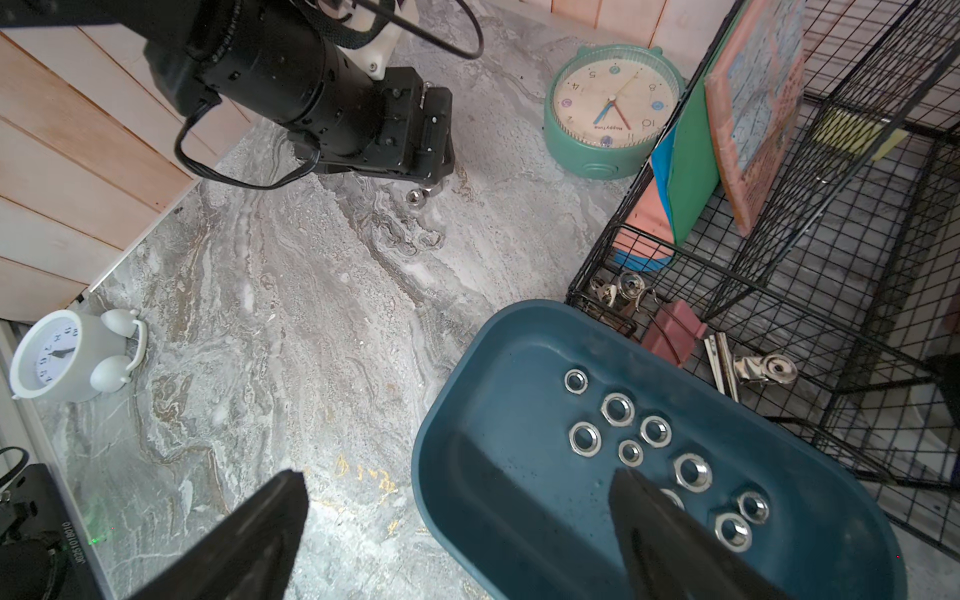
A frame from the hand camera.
Relative to the gripper's fingertips, the round green clock is positioned 147mm right, 107mm up and 315mm forward.
From the hand's current position, the silver nut at (588, 442) is to the right.
Measured along the approach axis, the fingertips are short of the silver nut at (588, 442) by 126mm.
